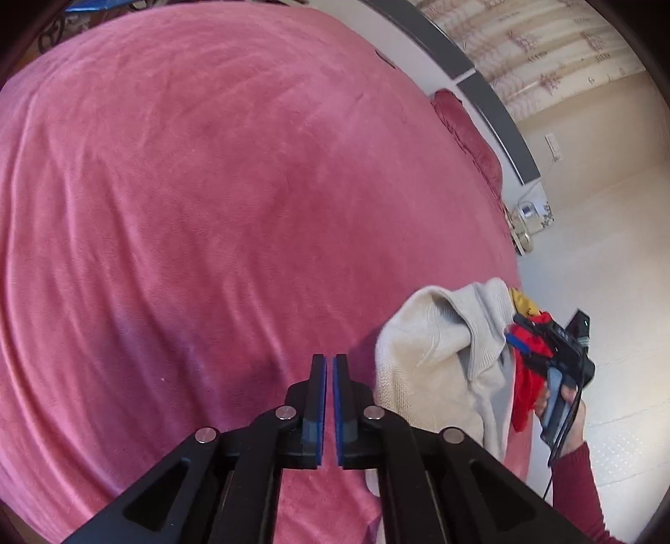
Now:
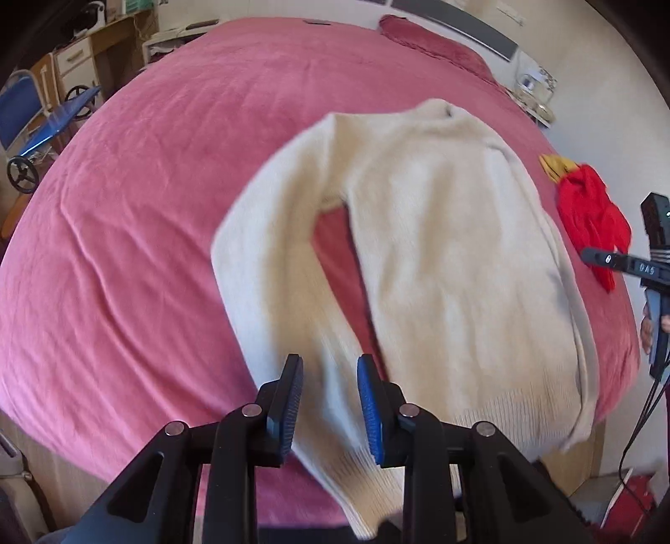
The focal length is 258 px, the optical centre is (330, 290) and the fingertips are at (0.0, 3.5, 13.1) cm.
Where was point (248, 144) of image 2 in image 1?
[257, 151]
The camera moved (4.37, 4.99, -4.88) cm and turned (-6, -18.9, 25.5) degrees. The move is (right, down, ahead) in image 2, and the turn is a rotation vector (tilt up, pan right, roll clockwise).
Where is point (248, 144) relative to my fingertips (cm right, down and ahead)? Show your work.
In image 1: (257, 151)
Lens distortion: noticeable, but triangulation still works here
Without the rotation = (257, 151) rotated by (6, 18.9, -25.5) degrees = (283, 154)
Parallax in x = 283 − 248 = 35 px
Pixels from centre = 283 − 330 = -47 px
Depth = (focal length × move right − pixels from centre × move ahead) / parallax = (258 × 4.37 − (-47) × (-4.88)) / 35 = (1127.46 − 229.36) / 35 = 898.1 / 35 = 25.7 cm
Right of the camera ≈ -9.7 cm
Down from the camera ≈ -17.1 cm
Offset = (right, down, depth) − fingertips = (-9.7, -17.1, 25.7) − (0.0, 3.5, 13.1) = (-9.7, -20.6, 12.6) cm
Is that point where the fingertips would close? no
